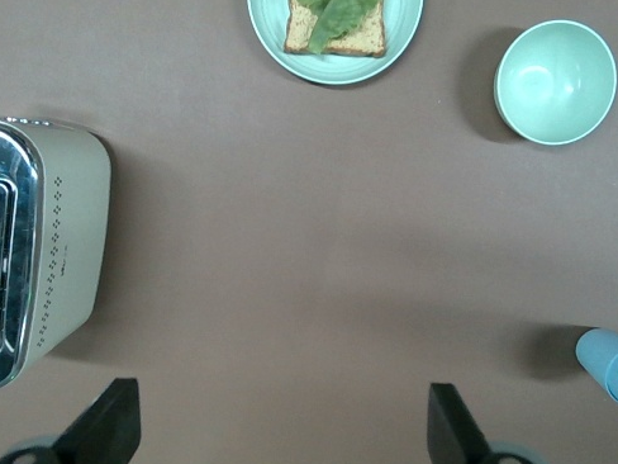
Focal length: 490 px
Not the pixel distance, the real one: how far is the point at (x=153, y=299) from the point at (x=579, y=303) in mm? Format: JSON
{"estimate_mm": 550}
What distance separates the point at (x=120, y=263) from the camera in mm? Format: JSON
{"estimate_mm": 618}
In this picture, how far from the camera is the point at (x=455, y=128) in mm? Format: JSON
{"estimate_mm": 596}
Is the point at (x=265, y=166) at less than 900 mm from the camera? Format: JSON
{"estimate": true}
